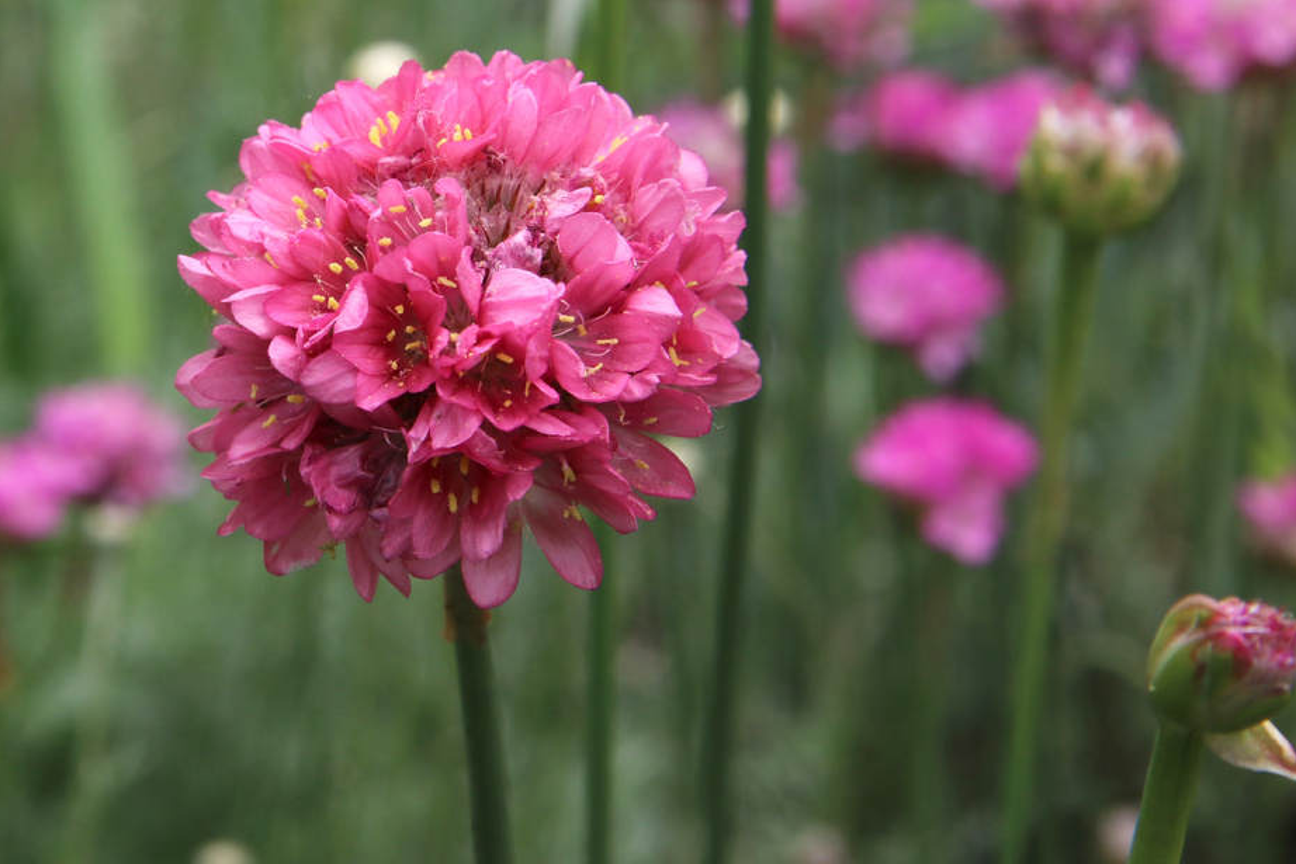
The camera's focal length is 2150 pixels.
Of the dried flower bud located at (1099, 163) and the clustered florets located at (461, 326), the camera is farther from the dried flower bud.
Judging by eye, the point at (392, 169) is 150 mm from the camera.
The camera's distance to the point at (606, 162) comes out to 151 mm.
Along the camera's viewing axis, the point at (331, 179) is 150 mm out.
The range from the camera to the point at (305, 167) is 151 mm.
